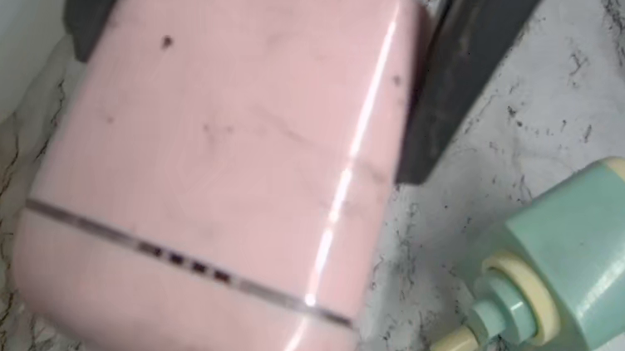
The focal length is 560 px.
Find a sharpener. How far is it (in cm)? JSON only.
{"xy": [220, 172], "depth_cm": 8.1}
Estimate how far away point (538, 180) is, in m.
0.30
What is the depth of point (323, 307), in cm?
7.8
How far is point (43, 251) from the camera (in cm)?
8.1
